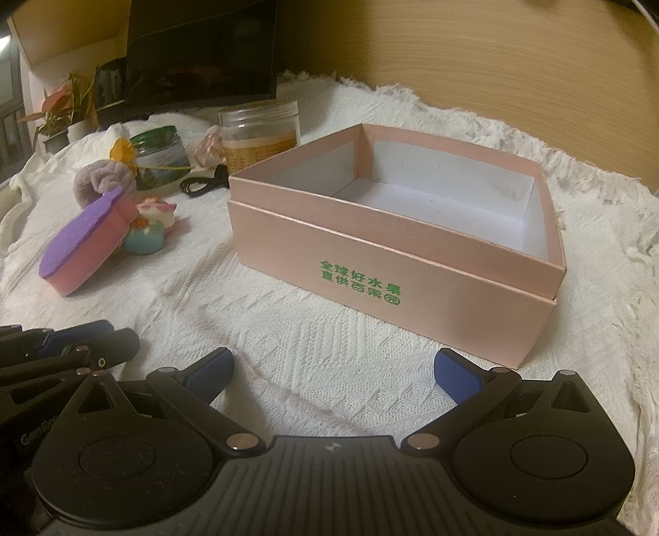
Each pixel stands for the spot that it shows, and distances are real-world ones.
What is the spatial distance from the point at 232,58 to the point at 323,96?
151 millimetres

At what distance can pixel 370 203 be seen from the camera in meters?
0.288

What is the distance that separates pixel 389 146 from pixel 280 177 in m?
0.145

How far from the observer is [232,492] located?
0.134 feet

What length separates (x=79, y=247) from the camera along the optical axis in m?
0.168

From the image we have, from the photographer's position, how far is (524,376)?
0.447 feet

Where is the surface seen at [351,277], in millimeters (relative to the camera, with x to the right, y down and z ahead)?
(8, -2, 164)

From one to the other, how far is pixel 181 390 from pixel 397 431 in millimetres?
91

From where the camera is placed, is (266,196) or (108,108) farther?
(108,108)

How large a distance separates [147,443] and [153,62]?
0.802 m

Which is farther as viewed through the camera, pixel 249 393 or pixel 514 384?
pixel 249 393

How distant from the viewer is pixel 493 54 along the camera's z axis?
0.255 m

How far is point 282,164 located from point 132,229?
0.137 meters

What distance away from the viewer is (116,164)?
0.873 ft

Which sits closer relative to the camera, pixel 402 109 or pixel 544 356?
pixel 544 356

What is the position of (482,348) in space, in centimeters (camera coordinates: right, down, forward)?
(7.6, 3.5, 14.3)

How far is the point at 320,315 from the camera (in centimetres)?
17.7

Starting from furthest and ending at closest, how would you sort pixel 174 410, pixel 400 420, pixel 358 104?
pixel 358 104 > pixel 400 420 > pixel 174 410

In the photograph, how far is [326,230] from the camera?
6.05 inches

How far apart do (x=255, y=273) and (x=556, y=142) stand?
0.354 metres

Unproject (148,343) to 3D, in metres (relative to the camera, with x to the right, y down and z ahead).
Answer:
(-0.110, 0.037, 0.153)

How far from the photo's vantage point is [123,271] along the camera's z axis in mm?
209

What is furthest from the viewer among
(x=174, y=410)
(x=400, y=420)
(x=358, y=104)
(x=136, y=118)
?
(x=136, y=118)
